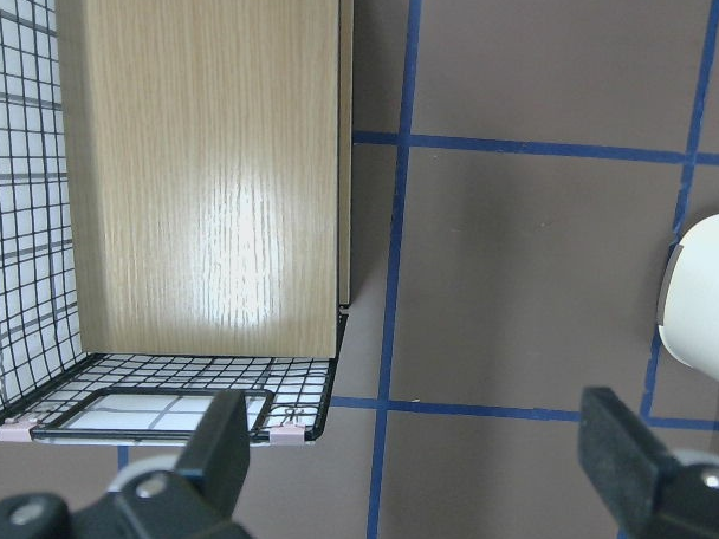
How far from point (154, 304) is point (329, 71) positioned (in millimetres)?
212

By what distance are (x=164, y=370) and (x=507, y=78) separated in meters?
0.36

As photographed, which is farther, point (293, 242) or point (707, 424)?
point (707, 424)

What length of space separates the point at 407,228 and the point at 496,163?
0.09 metres

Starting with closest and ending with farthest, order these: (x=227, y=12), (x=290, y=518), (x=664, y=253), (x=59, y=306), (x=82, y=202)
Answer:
(x=227, y=12)
(x=82, y=202)
(x=59, y=306)
(x=664, y=253)
(x=290, y=518)

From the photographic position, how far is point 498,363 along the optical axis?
1.608ft

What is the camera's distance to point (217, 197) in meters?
0.39

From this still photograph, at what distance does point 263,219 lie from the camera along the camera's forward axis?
0.40 metres

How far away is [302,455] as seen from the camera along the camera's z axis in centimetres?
50.4

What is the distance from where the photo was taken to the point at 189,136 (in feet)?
1.27

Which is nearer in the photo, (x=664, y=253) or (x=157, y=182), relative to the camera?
(x=157, y=182)

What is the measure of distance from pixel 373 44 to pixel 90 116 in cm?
22.7

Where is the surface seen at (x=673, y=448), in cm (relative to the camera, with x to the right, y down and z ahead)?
(28.7, 16.4, 49.4)

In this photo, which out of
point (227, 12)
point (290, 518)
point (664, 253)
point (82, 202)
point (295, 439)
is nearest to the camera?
point (295, 439)

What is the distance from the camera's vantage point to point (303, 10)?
38.0cm

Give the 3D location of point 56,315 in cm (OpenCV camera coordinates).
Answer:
(-23.6, 3.5, 42.8)

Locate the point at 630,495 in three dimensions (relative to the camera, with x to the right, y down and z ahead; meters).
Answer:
(0.059, 0.049, 0.117)

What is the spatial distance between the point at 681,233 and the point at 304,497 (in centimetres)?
41.3

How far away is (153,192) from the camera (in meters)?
0.39

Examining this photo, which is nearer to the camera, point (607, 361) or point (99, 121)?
point (99, 121)

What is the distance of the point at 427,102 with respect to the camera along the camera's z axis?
46.4 cm

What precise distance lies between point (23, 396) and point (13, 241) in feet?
0.36

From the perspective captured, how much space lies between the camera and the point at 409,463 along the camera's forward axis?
1.652ft
